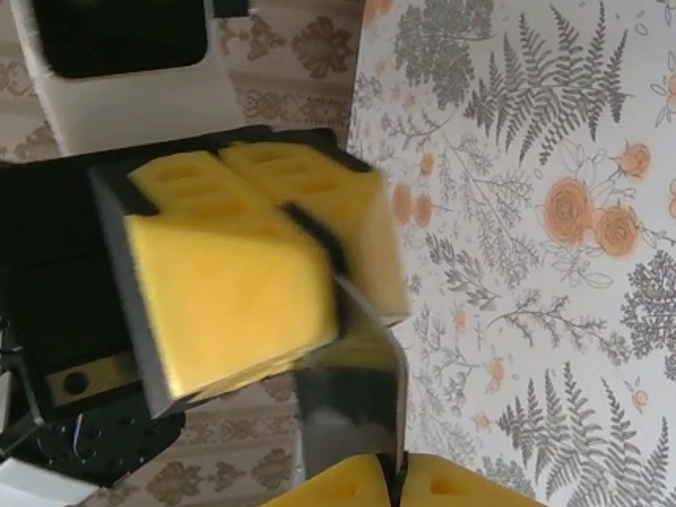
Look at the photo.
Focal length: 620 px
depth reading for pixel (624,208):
32.4 cm
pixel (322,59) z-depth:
70.8 cm
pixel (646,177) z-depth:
31.0 cm
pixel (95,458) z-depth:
27.0 cm
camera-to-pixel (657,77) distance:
30.3 cm
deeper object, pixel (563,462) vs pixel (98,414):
pixel (563,462)
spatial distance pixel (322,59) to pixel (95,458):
54.4 cm
